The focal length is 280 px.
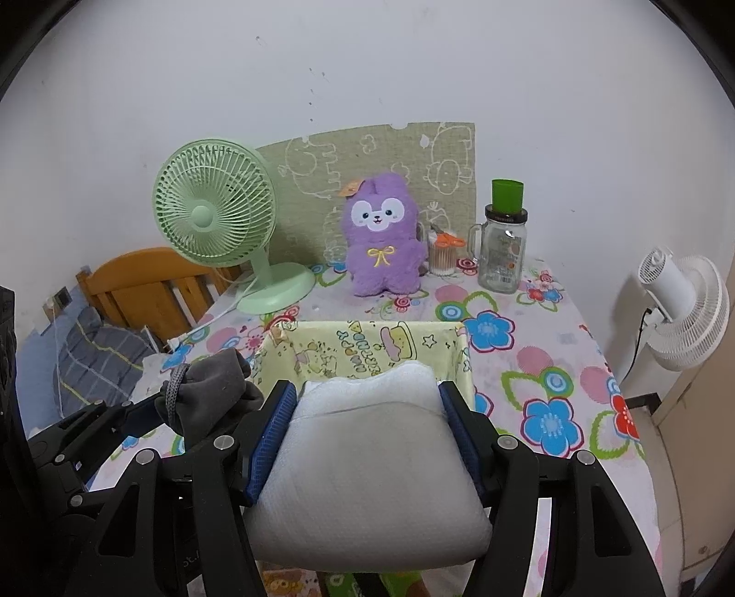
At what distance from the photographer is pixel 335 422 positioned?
9.2 cm

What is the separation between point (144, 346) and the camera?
78.3cm

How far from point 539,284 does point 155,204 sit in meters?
0.69

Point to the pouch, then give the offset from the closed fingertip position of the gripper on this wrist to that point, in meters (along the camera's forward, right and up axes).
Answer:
[206,385], offset (-0.010, -0.078, 0.002)

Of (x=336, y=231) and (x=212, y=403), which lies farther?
(x=336, y=231)

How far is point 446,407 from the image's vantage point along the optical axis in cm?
9.8

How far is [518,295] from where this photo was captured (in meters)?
0.44

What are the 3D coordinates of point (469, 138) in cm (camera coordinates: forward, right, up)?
(42.4, 19.3, 32.5)

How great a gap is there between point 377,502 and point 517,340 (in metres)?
0.36

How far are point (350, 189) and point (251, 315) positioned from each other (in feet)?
0.97

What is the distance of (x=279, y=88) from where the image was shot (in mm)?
403

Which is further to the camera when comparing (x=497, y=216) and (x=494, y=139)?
(x=494, y=139)

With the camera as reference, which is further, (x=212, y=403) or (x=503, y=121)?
(x=503, y=121)

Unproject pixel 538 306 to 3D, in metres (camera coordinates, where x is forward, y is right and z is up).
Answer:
(0.405, 0.287, 0.013)

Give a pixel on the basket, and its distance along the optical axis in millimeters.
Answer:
[367, 349], 289 millimeters

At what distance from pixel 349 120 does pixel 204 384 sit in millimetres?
512

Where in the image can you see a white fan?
(684, 307)

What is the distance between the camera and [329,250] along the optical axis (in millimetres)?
614

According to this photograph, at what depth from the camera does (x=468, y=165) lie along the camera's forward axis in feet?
1.50

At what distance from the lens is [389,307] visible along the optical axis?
0.46 m
